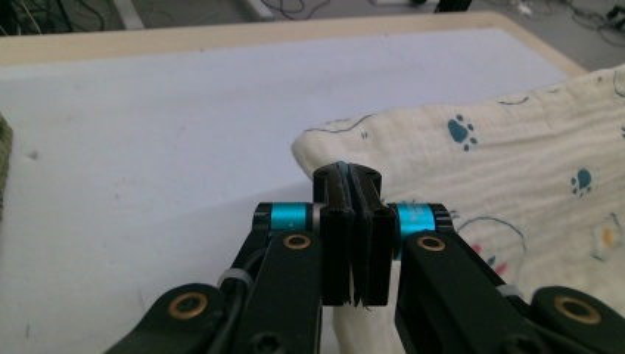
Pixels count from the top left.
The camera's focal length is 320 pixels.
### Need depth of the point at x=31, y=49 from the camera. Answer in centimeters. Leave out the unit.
24.1

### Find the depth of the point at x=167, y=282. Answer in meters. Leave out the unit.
0.155

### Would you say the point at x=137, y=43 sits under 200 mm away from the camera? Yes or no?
No

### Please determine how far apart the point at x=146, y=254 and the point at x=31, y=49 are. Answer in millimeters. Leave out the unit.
203

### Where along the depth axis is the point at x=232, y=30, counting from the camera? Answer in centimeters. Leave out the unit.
31.1

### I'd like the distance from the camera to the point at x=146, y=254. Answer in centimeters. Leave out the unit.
16.1

